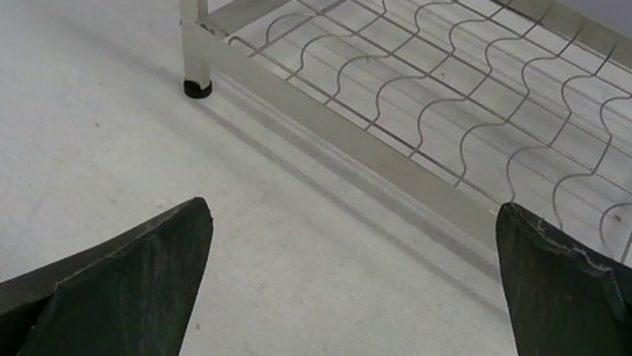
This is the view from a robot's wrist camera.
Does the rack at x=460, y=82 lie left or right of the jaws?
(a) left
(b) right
(b)
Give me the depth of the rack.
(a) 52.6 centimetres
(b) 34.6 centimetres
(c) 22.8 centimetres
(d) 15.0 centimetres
(a)
